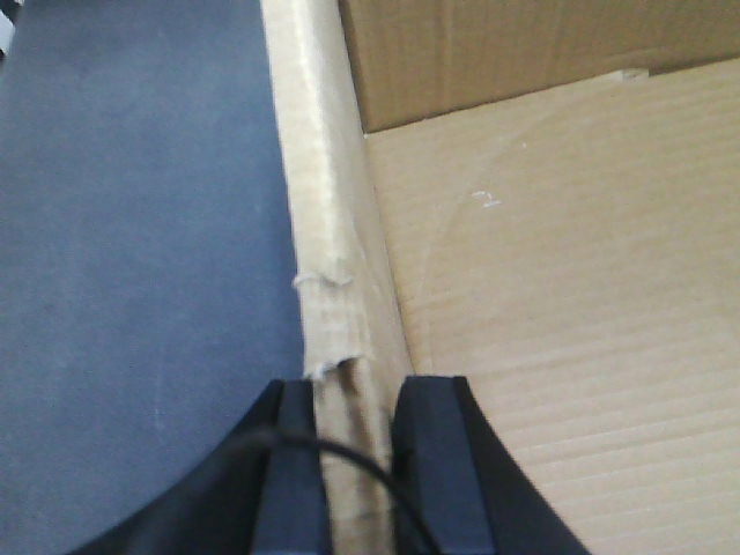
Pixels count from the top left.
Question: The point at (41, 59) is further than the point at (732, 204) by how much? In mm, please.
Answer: By about 404 mm.

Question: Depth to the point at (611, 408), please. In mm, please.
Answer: I'd estimate 262 mm.

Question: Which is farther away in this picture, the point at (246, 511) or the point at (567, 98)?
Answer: The point at (567, 98), I'd say.

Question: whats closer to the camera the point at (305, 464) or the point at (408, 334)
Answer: The point at (305, 464) sits closer.

